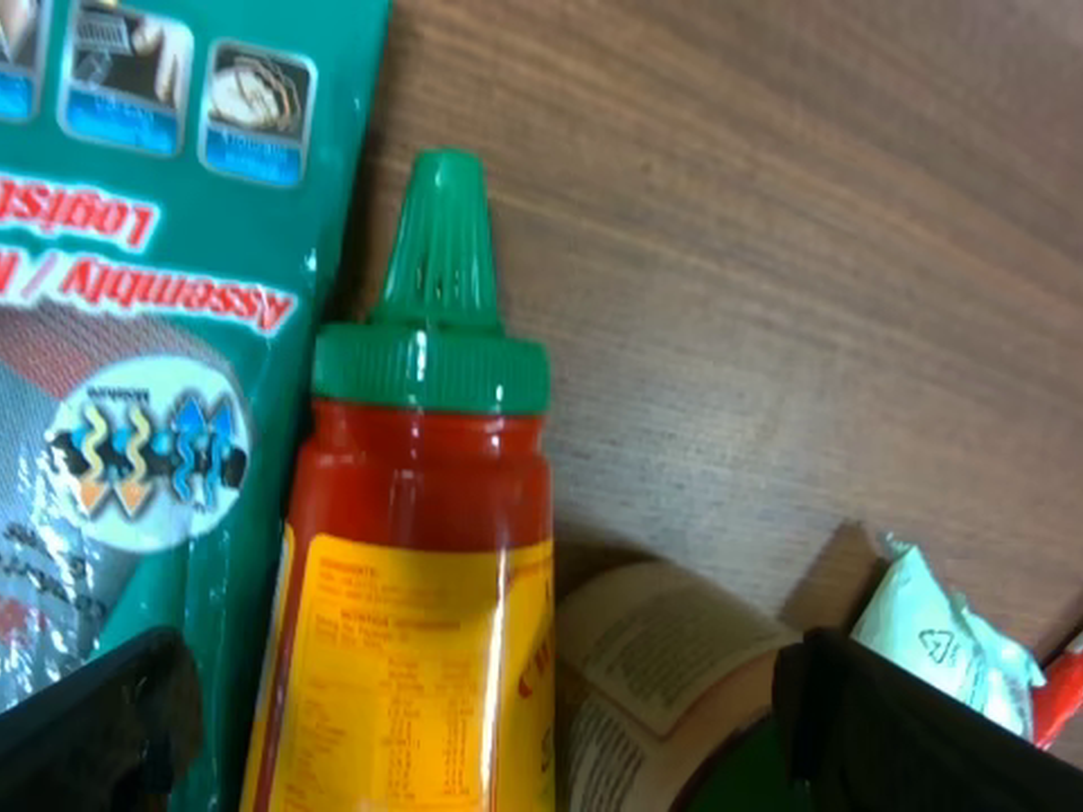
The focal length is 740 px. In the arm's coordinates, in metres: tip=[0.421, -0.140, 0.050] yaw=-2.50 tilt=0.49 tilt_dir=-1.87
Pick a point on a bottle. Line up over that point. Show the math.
Bottle: pixel (409, 686)
Where the gripper would land: (450, 617)
Offset right in the picture ≈ -0.006 m
Offset up in the picture ≈ -0.010 m
Picture right, in the arm's axes = (cos(yaw), sin(yaw)) = (cos(-2.50), sin(-2.50)) = (-0.801, -0.598)
Picture up, in the arm's axes = (-sin(yaw), cos(yaw)) = (0.598, -0.801)
Move = offset right * picture right + offset up * picture up = -0.006 * (-0.801, -0.598) + (-0.010) * (0.598, -0.801) = (-0.001, 0.012) m
New position = tip + move = (0.421, -0.140) + (-0.001, 0.012) = (0.420, -0.128) m
Length of the move = sqrt((-0.001)^2 + 0.012^2) = 0.012 m
Already lined up (within 0.02 m)? 0.012 < 0.02, so yes
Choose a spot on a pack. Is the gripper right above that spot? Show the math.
Pack: pixel (68, 161)
Where the gripper would land: (450, 617)
Offset right in the picture ≈ -0.048 m
Offset up in the picture ≈ 0.066 m
Picture right, in the arm's axes = (cos(yaw), sin(yaw)) = (cos(-2.50), sin(-2.50)) = (-0.801, -0.598)
Picture up, in the arm's axes = (-sin(yaw), cos(yaw)) = (0.598, -0.801)
Move = offset right * picture right + offset up * picture up = -0.048 * (-0.801, -0.598) + 0.066 * (0.598, -0.801) = (0.078, -0.024) m
New position = tip + move = (0.421, -0.140) + (0.078, -0.024) = (0.499, -0.164) m
Length of the move = sqrt(0.078^2 + (-0.024)^2) = 0.082 m
Lined up (within 0.02 m)? 0.082 >= 0.02, so no
